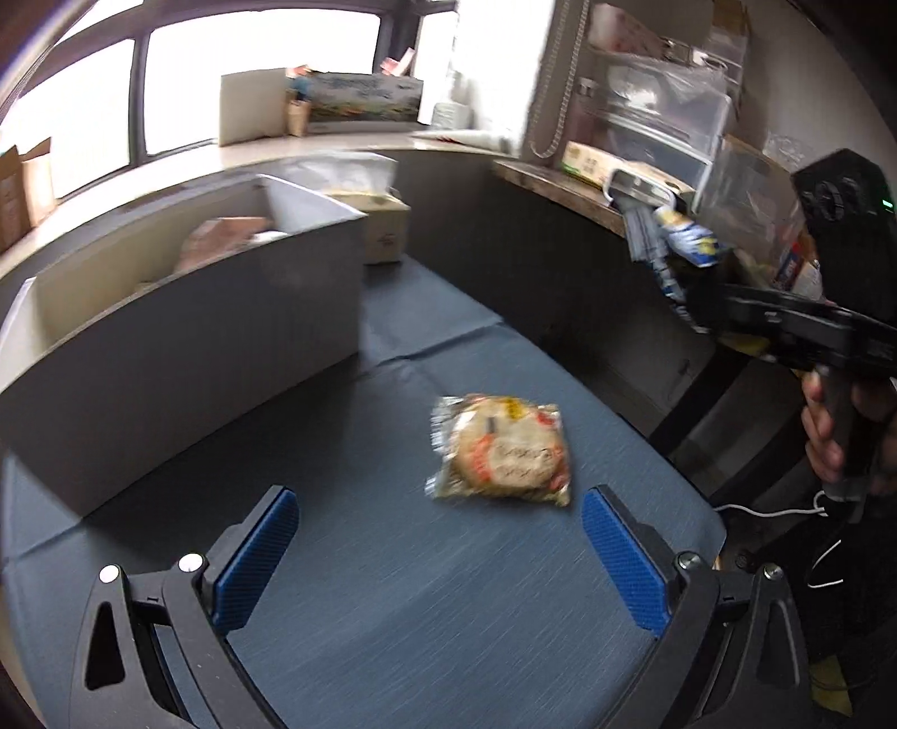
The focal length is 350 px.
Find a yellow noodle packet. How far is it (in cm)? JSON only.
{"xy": [499, 455], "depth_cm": 21.3}
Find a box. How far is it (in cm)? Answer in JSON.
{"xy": [185, 331], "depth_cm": 15.2}
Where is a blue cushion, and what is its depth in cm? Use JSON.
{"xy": [393, 617], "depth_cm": 15.3}
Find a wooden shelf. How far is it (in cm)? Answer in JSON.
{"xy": [567, 191], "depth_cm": 46.7}
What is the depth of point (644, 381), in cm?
113.0
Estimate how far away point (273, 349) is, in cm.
21.3
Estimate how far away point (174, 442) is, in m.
0.181
